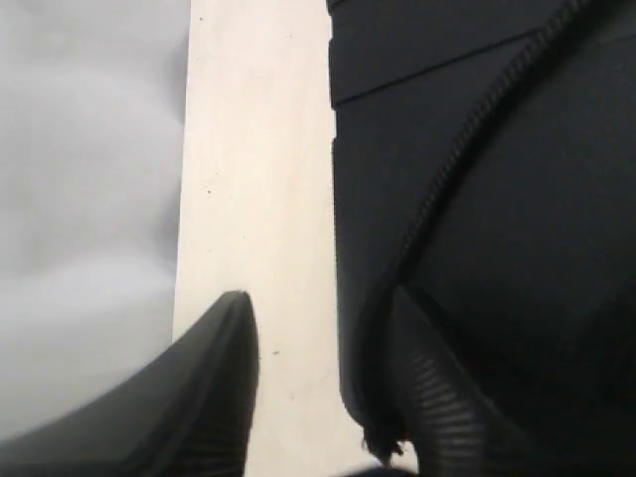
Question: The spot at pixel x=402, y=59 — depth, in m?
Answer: ~0.159 metres

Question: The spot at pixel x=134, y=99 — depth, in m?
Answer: ~0.379 metres

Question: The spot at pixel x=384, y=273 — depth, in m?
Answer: ~0.156 metres

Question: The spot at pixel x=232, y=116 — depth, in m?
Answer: ~0.347 metres

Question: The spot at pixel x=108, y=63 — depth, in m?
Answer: ~0.366 metres

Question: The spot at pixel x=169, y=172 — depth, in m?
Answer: ~0.398 metres

